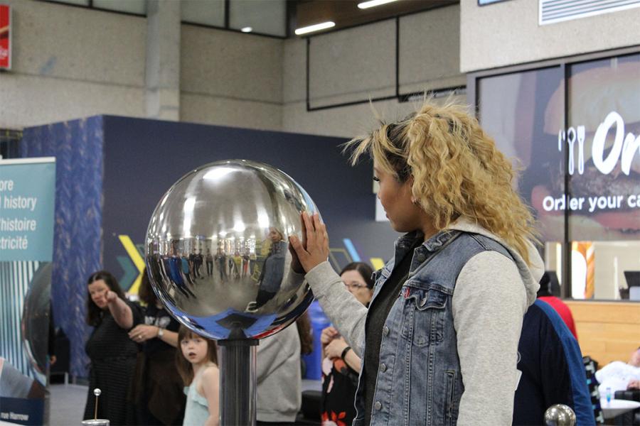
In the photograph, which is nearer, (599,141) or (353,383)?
(353,383)

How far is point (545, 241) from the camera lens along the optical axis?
22.8 ft

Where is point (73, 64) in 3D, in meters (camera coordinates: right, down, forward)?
(-3.67, -2.21, 13.56)

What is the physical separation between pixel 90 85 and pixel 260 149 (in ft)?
11.1

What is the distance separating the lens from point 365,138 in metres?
1.61

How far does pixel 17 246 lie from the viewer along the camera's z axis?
5.15 metres

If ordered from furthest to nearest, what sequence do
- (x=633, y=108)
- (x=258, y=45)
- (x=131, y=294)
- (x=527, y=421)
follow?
(x=258, y=45)
(x=131, y=294)
(x=633, y=108)
(x=527, y=421)

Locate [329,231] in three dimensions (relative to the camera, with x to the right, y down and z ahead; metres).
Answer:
(0.14, 0.27, 12.87)

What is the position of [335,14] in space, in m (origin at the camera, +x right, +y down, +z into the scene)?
(0.25, -3.27, 14.98)

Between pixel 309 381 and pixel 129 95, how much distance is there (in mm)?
5869

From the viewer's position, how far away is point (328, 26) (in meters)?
13.7

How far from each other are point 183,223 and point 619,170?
220 inches

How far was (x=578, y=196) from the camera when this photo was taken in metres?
6.77

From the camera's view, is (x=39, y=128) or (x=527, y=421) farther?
(x=39, y=128)

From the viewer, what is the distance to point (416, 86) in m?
13.8

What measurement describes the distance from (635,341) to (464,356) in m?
5.28

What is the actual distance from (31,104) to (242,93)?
3820 mm

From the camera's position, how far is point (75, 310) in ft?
34.7

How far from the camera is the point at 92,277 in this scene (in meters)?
5.73

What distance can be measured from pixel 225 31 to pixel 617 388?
11.2m

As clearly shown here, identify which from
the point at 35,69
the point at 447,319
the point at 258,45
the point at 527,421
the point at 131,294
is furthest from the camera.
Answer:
the point at 258,45

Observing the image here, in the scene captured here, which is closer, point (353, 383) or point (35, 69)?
point (353, 383)

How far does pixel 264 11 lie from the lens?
15812 millimetres
